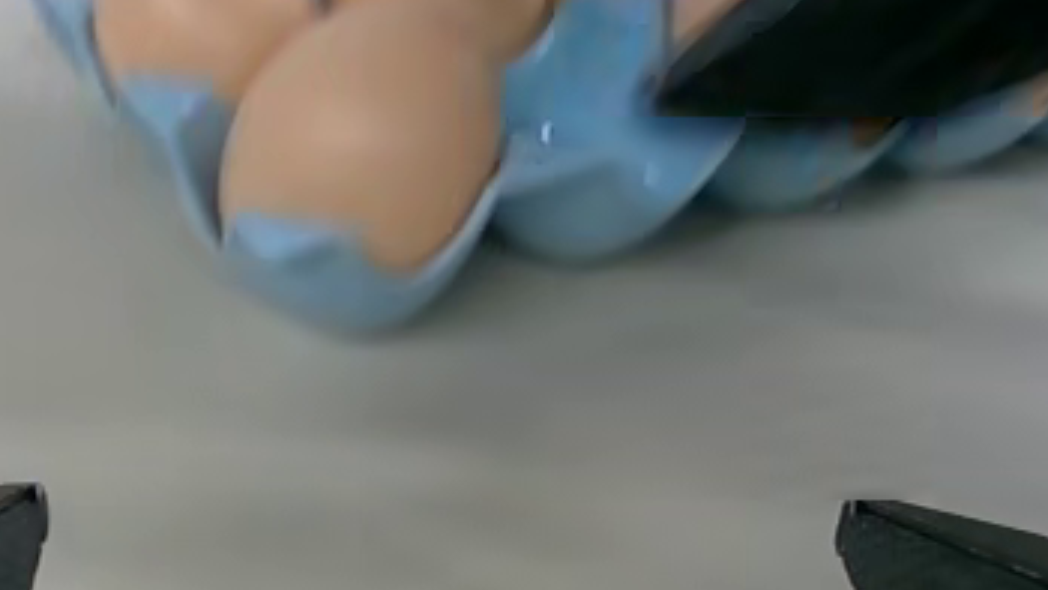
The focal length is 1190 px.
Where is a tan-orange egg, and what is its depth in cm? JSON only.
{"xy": [366, 136], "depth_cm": 17.8}
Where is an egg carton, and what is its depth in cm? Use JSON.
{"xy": [597, 175], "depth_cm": 18.6}
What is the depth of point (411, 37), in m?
0.19
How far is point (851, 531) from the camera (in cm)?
10.5
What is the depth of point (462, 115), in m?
0.19
